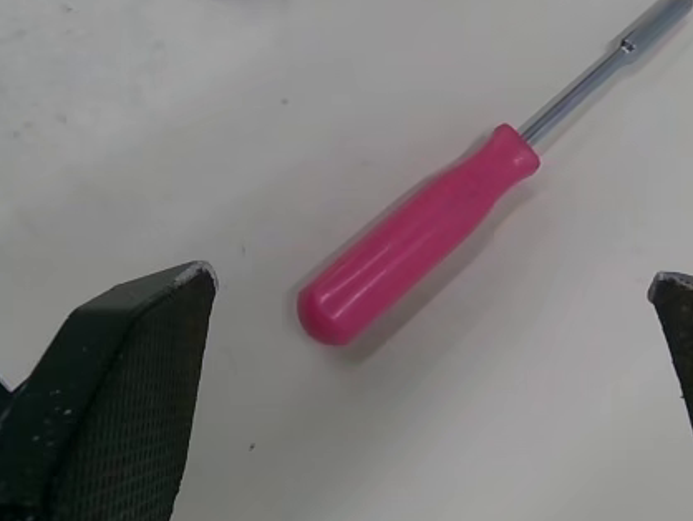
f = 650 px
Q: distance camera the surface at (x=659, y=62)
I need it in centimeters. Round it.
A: 22 cm
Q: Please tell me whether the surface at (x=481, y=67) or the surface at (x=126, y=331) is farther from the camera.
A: the surface at (x=481, y=67)
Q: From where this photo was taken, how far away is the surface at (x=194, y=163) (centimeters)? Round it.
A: 20 cm
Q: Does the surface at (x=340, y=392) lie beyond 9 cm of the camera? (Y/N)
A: Y
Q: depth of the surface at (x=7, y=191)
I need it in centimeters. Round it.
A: 19 cm
